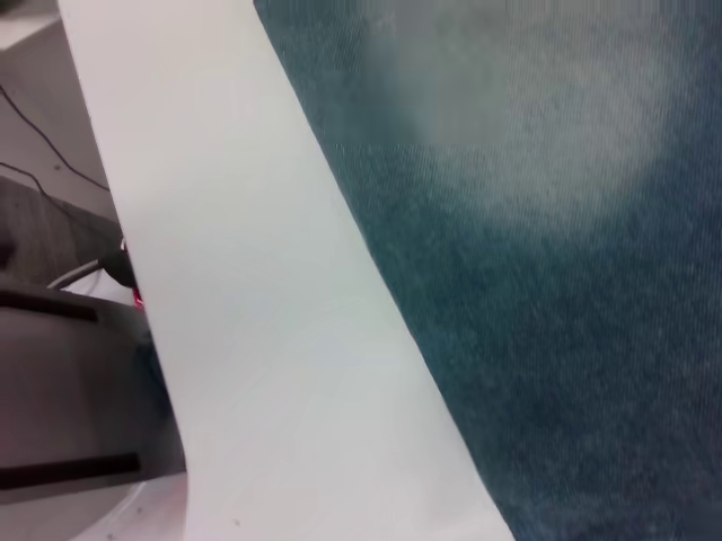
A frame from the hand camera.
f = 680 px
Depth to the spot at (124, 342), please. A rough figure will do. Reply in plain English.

About 0.60 meters from the camera.

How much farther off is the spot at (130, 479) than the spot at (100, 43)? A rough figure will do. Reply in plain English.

I'd say 0.25 meters.

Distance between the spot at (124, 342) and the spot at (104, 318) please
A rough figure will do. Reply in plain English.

approx 0.03 meters

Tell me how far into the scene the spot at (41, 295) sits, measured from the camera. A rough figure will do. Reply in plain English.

0.55 meters.

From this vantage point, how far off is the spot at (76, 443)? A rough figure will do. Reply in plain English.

Close to 0.50 meters.

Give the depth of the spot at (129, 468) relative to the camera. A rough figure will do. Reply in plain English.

The depth is 0.54 meters.

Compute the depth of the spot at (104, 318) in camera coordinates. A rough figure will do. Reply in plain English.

About 0.60 meters.

